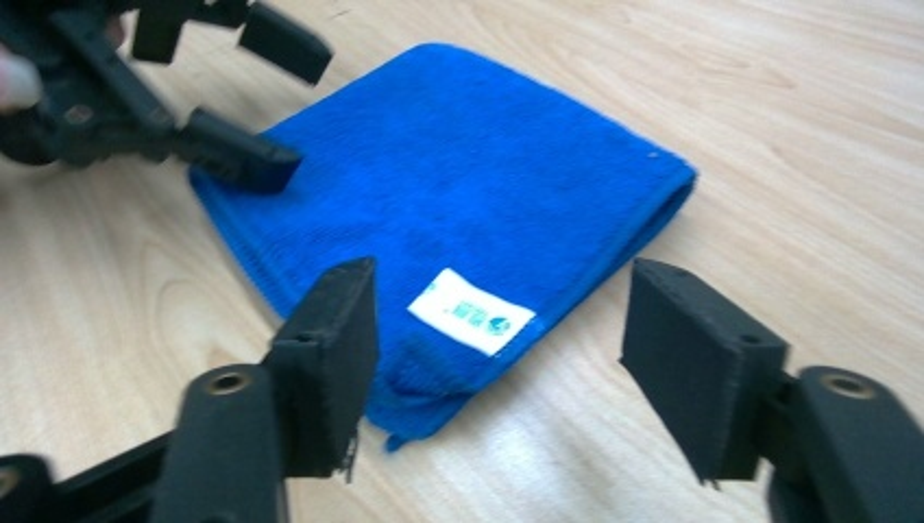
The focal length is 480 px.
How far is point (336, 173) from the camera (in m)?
0.196
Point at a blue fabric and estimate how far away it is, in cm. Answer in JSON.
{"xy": [467, 175], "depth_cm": 18.8}
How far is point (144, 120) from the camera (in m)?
0.158
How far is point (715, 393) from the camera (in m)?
0.073
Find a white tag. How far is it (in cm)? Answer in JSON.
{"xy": [467, 312], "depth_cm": 15.3}
